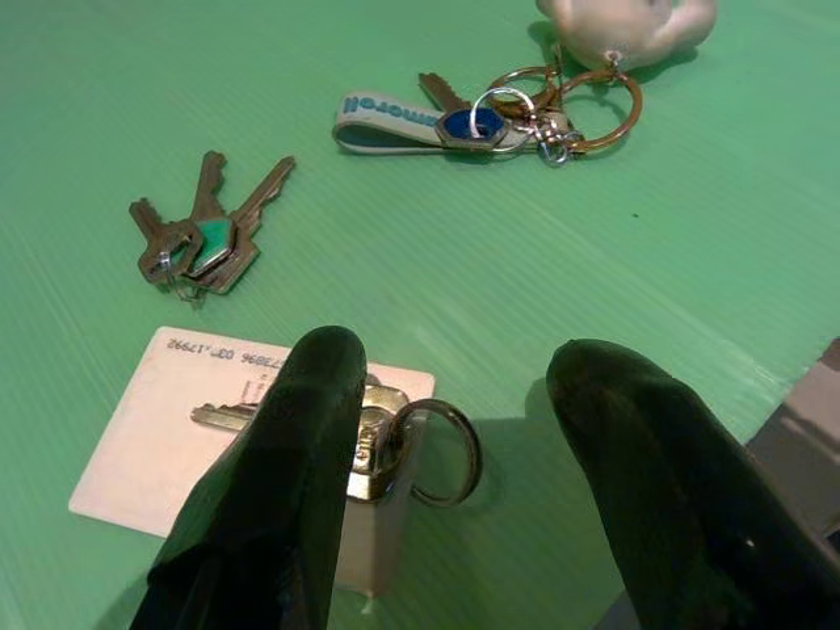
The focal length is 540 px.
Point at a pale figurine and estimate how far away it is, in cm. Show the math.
Location: (629, 20)
Edge pixels: (557, 35), (708, 35)
Apparent size = 708 - 557 = 151 px
True size: about 4.6 cm
Distance = focal length * true size / apparent size = 540 * 4.6 / 151 = 16.5 cm
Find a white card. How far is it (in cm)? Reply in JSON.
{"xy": [158, 419], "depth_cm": 13.6}
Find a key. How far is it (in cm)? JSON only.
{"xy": [379, 440], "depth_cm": 11.7}
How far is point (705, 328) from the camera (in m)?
0.130
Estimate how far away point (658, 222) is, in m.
0.146
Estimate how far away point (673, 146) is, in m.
0.156
